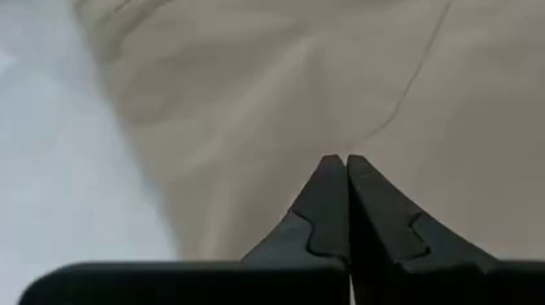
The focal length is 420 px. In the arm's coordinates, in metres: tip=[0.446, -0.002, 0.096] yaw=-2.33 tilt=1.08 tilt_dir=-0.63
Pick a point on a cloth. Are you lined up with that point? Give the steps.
Cloth: at (310, 31)
Where the gripper would land if it went straight down: (379, 281)
Error right in the picture ~ -0.026 m
Error up in the picture ~ 0.153 m
Picture right, in the arm's axes = (cos(yaw), sin(yaw)) = (cos(-2.33), sin(-2.33)) = (-0.688, -0.725)
Picture up, in the arm's axes = (-sin(yaw), cos(yaw)) = (0.725, -0.688)
Move = error right * picture right + error up * picture up = -0.026 * (-0.688, -0.725) + 0.153 * (0.725, -0.688) = (0.129, -0.086) m
New position = tip + move = (0.446, -0.002) + (0.129, -0.086) = (0.575, -0.088) m
Distance to move = sqrt(0.129**2 + (-0.086)**2) = 0.155 m
Lined up (within 0.02 m)? 0.155 >= 0.02, so no
